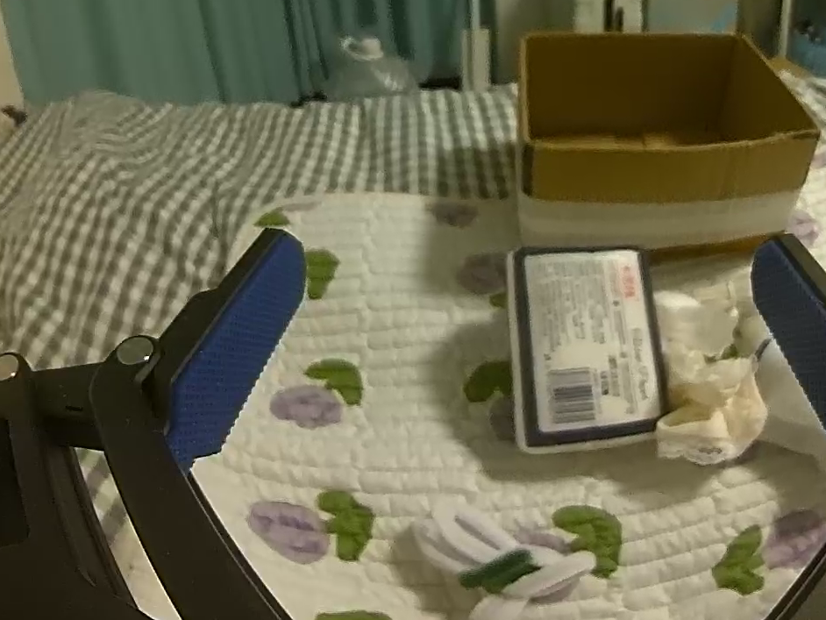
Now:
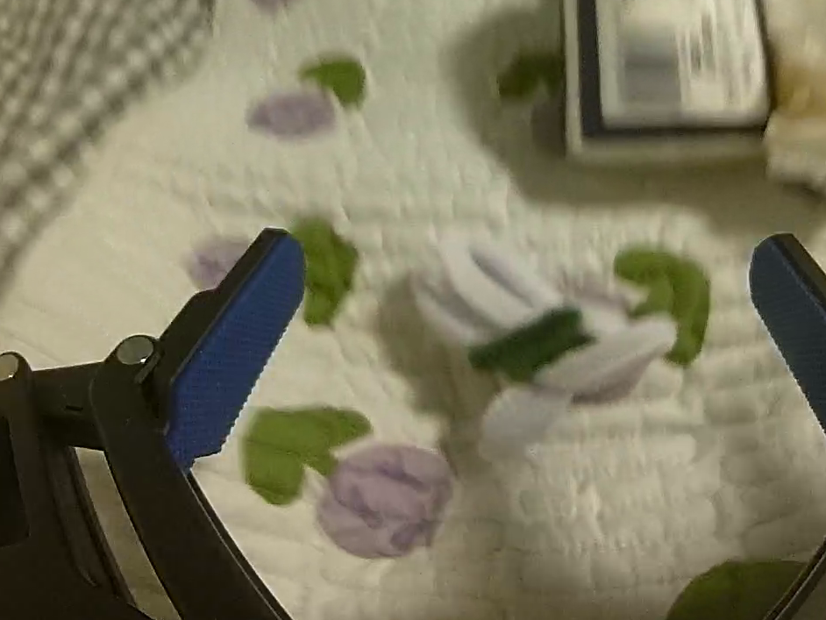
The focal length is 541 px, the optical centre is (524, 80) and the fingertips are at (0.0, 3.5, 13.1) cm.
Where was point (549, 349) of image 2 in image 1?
[512, 575]
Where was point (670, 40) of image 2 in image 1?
[586, 377]
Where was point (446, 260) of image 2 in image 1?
[437, 519]
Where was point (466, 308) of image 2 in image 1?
[453, 549]
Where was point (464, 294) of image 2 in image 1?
[451, 541]
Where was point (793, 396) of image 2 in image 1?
[691, 587]
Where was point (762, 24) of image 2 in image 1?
[656, 352]
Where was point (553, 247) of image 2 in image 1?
[511, 509]
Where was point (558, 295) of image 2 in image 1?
[515, 541]
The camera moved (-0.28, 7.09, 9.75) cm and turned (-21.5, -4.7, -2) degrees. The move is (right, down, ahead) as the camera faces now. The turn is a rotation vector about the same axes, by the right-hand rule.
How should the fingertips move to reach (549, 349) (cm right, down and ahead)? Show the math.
Match in image 1: (512, 575)
Lens distortion: too large to triangulate
Depth ≈ 15.8 cm
Right of the camera ≈ 0.8 cm
Down from the camera ≈ 8.6 cm
Offset = (right, down, depth) - fingertips = (0.8, 8.6, 15.8) - (0.0, 3.5, 13.1) = (0.8, 5.1, 2.7) cm
Between the fingers? no
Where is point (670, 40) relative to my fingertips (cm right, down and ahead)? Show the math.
Match in image 1: (586, 377)
Lens distortion: too large to triangulate
Depth ≈ 19.9 cm
Right of the camera = (x - centre x) * depth / focal length = (670 - 524) * 19.9 / 541 = 5.4 cm
Down from the camera = (y - centre y) * depth / focal length = (40 - 80) * 19.9 / 541 = -1.5 cm
Offset = (right, down, depth) - fingertips = (5.4, -1.5, 19.9) - (0.0, 3.5, 13.1) = (5.4, -5.0, 6.8) cm
Between the fingers? no
